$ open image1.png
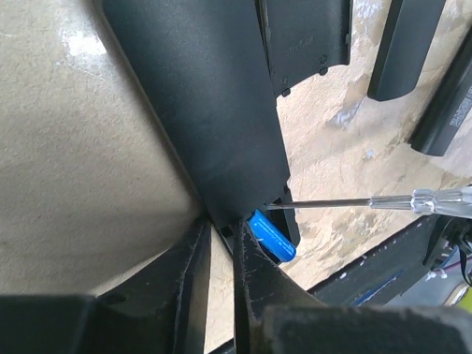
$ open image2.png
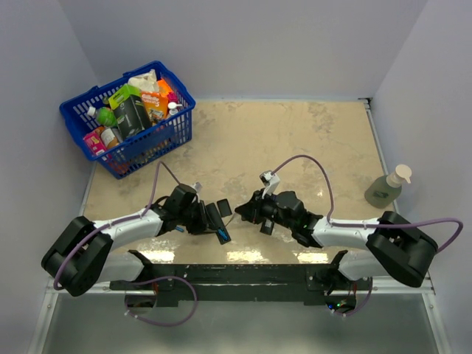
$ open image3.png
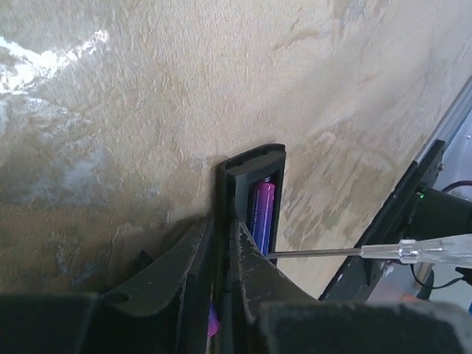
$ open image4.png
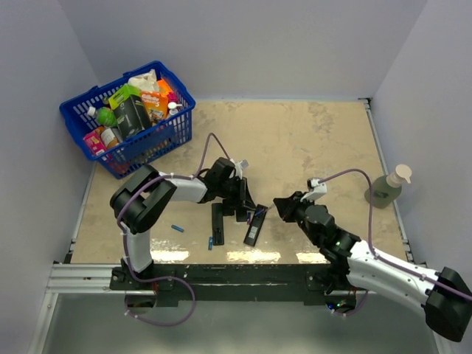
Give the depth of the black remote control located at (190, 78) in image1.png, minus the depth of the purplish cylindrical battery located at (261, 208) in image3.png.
-5.8 cm.
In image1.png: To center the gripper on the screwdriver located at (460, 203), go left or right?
Right.
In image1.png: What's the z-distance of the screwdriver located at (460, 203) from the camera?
12.6 cm.
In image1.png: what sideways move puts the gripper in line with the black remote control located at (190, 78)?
Left 0.6 cm.
